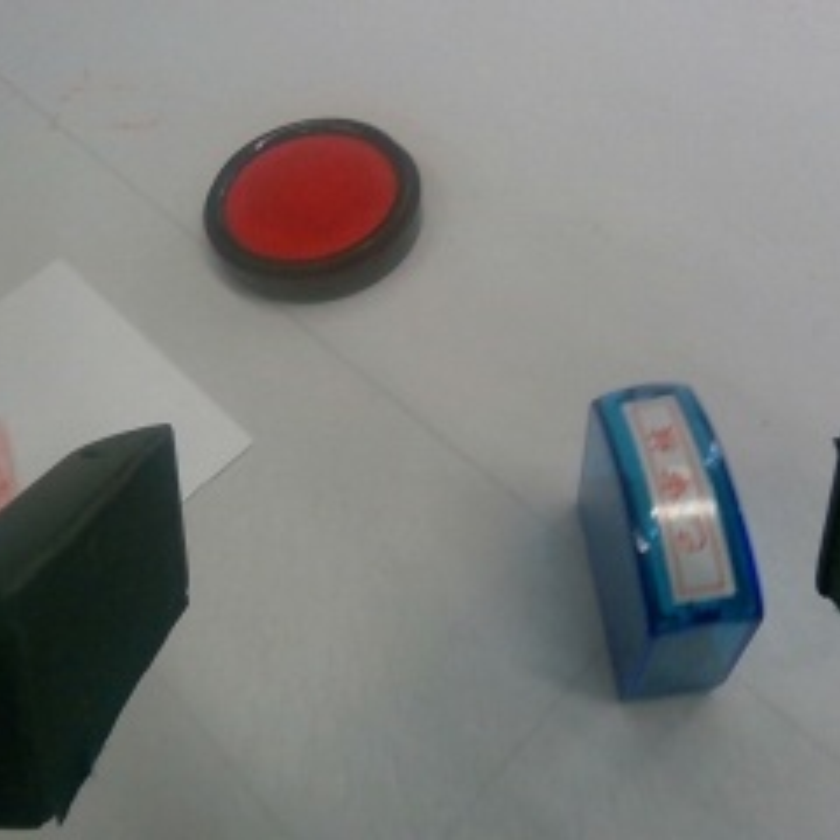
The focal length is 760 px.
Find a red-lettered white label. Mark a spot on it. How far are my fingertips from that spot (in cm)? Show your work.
Where the fingertips would meet: at (492, 477), depth: about 11.2 cm
Red-lettered white label: at (684, 502), depth: about 12.9 cm
Forward = object depth - fingertip depth = 12.9 - 11.2 = 1.7 cm
Right of the fingertips: about 3.4 cm
Down from the fingertips: about 0.5 cm
Distance = sqrt(forward^2 + right^2 + down^2) = sqrt(1.7^2 + 3.4^2 + 0.5^2) = 3.8 cm
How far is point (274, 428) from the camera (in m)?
0.211
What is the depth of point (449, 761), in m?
0.165
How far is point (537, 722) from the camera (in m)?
0.167
